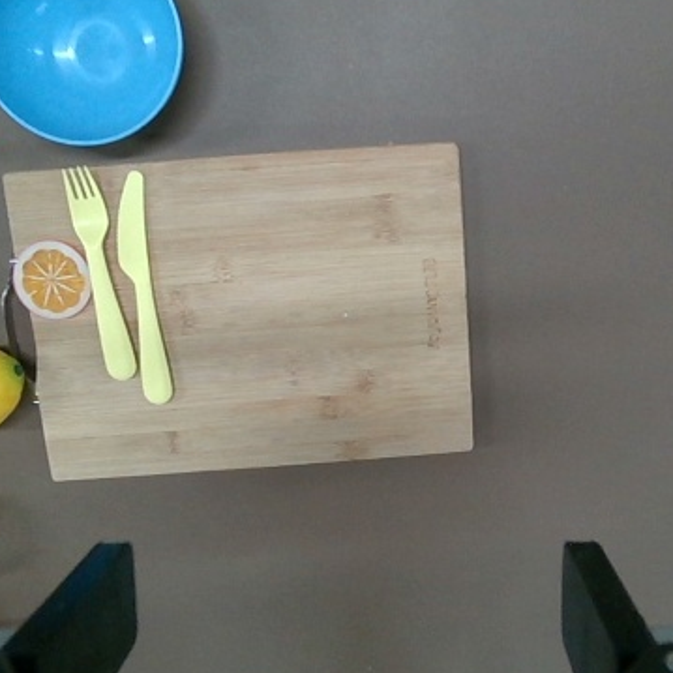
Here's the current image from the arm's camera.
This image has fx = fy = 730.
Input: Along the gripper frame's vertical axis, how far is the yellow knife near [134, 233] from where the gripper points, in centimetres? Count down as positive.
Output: -6.7
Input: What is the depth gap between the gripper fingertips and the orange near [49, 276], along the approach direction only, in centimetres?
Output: 36.7
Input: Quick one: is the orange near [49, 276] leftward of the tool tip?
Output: Yes.
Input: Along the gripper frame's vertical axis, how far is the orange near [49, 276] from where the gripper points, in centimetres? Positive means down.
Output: -3.5
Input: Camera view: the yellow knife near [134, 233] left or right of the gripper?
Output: left
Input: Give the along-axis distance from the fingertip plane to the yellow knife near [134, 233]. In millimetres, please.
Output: 367
